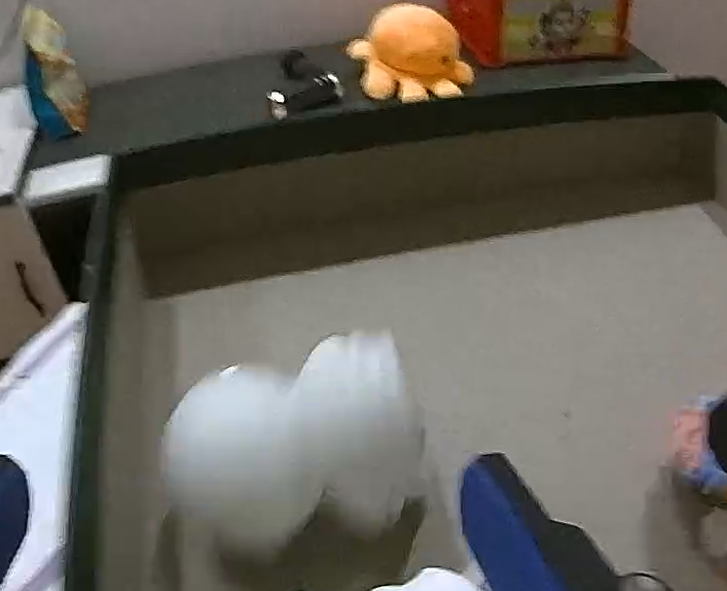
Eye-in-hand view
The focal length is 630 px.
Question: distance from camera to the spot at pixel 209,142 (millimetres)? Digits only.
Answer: 222

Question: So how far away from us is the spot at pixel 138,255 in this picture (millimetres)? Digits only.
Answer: 236

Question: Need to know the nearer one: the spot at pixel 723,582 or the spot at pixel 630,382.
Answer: spot at pixel 723,582

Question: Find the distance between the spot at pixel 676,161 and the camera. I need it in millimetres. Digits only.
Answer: 268

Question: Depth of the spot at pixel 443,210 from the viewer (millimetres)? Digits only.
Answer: 257

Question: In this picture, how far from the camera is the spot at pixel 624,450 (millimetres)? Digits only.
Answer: 188

